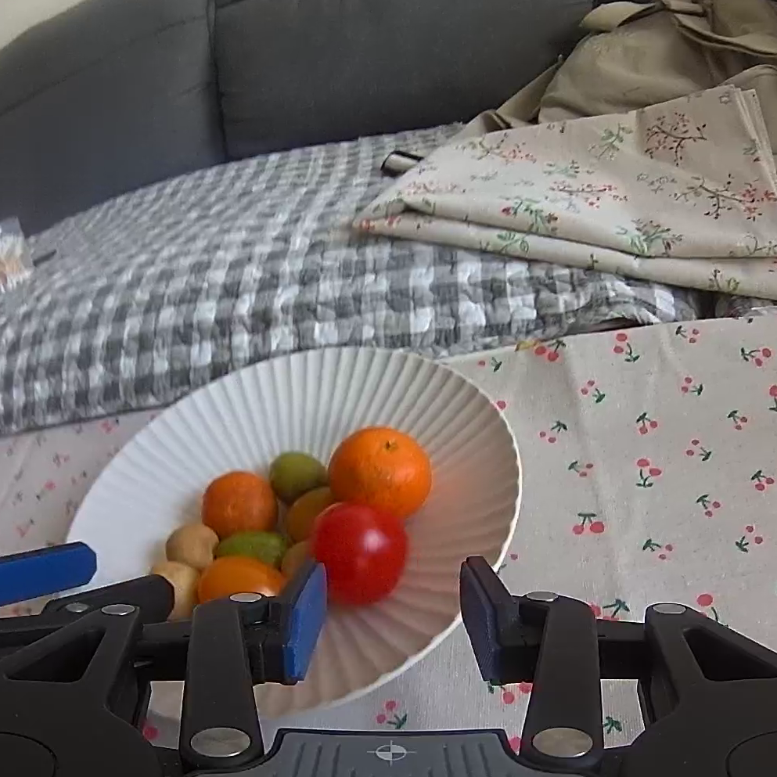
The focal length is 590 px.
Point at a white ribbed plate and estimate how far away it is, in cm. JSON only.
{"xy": [307, 401], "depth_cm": 31.3}
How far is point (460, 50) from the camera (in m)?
0.641
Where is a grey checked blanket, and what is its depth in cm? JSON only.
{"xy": [194, 277], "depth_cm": 41.7}
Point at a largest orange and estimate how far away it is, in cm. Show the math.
Pixel: (381, 468)
Edge pixels: (332, 455), (431, 482)
Apparent span = sqrt((431 - 332)**2 + (482 - 455)**2) = 103 px
Physical span ~ 4.2 cm
Depth = focal length * physical span / apparent span = 590 * 4.2 / 103 = 24.1 cm
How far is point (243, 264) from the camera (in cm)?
41.8
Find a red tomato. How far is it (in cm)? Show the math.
Pixel: (359, 545)
Edge pixels: (359, 505), (359, 603)
Apparent span = 603 - 505 = 98 px
Physical span ~ 3.7 cm
Depth = focal length * physical span / apparent span = 590 * 3.7 / 98 = 22.3 cm
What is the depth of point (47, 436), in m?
0.407
